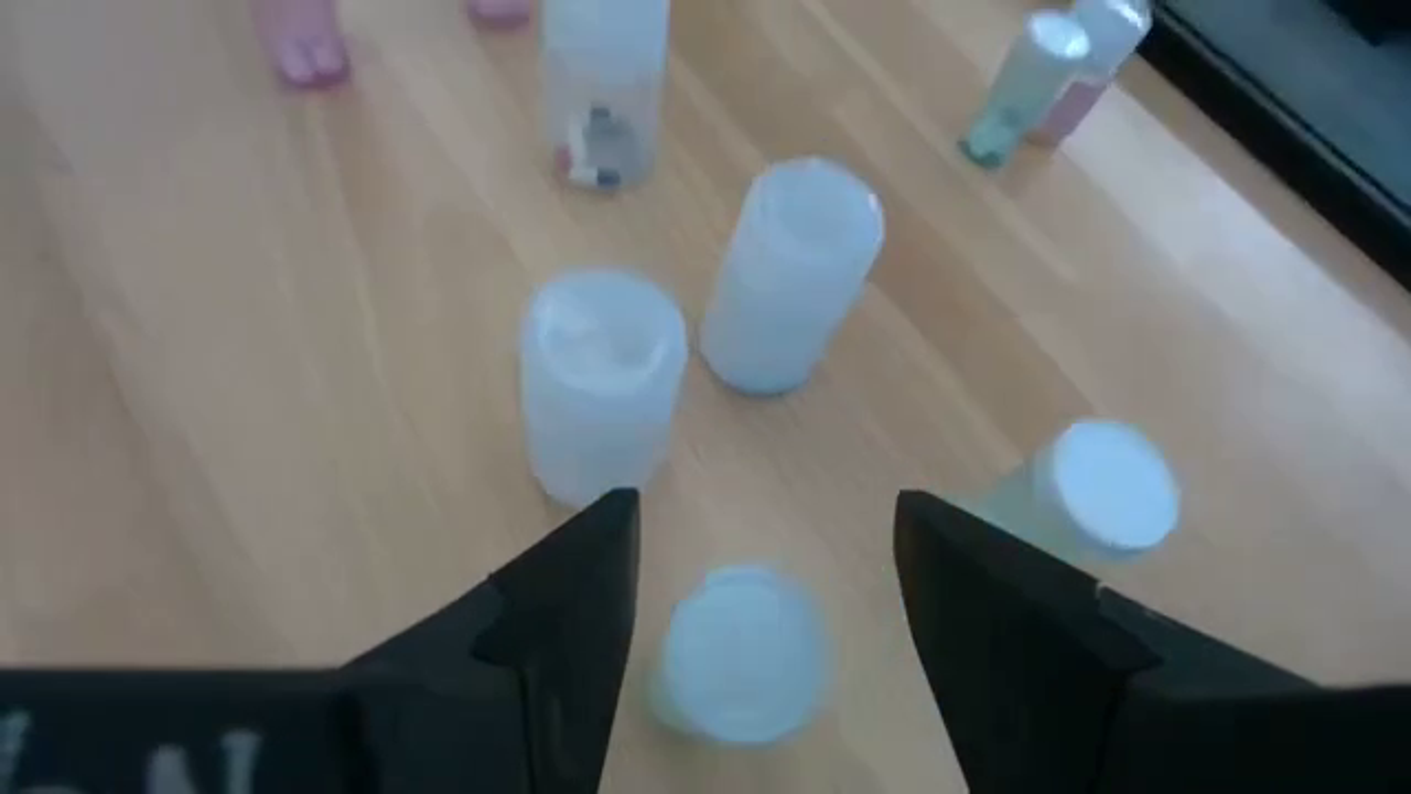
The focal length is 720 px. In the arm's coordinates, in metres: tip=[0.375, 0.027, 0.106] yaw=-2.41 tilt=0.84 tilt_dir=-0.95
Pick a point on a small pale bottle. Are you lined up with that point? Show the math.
Small pale bottle: at (739, 649)
Going straight down, the gripper lands at: (708, 611)
Error right in the image ~ -0.003 m
Error up in the image ~ -0.018 m
Image right, in the arm's axes = (cos(yaw), sin(yaw)) = (cos(-2.41), sin(-2.41)) = (-0.744, -0.668)
Image up, in the arm's axes = (-sin(yaw), cos(yaw)) = (0.668, -0.744)
Move = error right * image right + error up * image up = -0.003 * (-0.744, -0.668) + (-0.018) * (0.668, -0.744) = (-0.010, 0.015) m
New position = tip + move = (0.375, 0.027) + (-0.010, 0.015) = (0.365, 0.042) m
Distance to move = sqrt((-0.010)**2 + 0.015**2) = 0.018 m
Lined up (within 0.02 m)? 0.018 < 0.02, so yes
